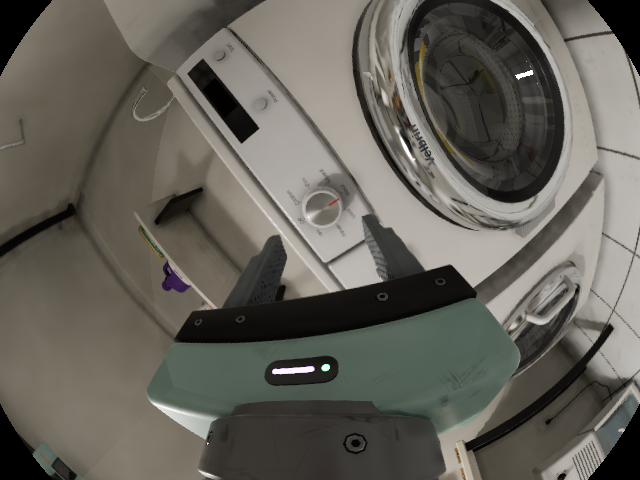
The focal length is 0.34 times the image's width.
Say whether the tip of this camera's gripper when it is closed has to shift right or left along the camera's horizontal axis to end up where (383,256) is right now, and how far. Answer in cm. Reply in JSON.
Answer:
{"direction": "right", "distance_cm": 3.1}

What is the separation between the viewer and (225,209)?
884 mm

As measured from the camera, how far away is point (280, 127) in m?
0.241

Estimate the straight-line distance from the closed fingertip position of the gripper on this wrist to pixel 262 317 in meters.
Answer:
0.121

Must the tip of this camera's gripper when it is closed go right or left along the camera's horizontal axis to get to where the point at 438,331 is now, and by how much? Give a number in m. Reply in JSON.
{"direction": "right", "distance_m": 0.028}

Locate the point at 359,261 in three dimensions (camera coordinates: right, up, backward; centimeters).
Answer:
(5.8, -3.2, -31.3)

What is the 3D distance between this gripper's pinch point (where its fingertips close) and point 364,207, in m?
0.118

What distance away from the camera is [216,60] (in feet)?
0.648

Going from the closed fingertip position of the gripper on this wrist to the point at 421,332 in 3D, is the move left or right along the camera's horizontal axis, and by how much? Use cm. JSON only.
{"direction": "right", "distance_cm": 2.4}

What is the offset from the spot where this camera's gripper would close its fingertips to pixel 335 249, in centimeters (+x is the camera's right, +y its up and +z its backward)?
(1.9, -1.5, -12.0)

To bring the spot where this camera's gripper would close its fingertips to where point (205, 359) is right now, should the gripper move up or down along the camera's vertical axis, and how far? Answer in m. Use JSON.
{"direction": "down", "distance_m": 0.039}

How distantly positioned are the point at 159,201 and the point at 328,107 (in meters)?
0.855

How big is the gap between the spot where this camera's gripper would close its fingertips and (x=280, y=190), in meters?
0.120

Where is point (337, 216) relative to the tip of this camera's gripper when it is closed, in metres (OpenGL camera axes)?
(0.019, 0.027, -0.079)

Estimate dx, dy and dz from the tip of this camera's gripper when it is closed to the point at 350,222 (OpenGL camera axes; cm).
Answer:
(3.9, 2.2, -10.4)

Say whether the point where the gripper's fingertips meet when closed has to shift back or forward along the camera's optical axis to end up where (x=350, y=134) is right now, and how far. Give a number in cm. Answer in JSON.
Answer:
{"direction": "forward", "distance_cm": 6.2}

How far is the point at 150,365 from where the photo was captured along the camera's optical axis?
0.964 metres

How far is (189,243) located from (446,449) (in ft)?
5.782

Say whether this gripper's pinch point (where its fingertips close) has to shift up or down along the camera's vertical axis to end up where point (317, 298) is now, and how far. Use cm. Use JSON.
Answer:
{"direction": "down", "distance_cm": 2.3}

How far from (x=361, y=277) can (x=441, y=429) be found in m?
0.283
